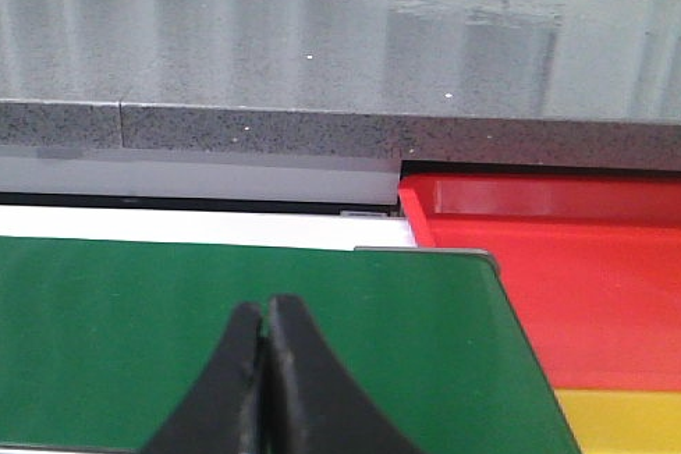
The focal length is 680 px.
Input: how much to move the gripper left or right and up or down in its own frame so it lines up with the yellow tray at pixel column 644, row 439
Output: 18.2 cm right / 17.2 cm down
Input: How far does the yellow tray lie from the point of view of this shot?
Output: 33.6 cm
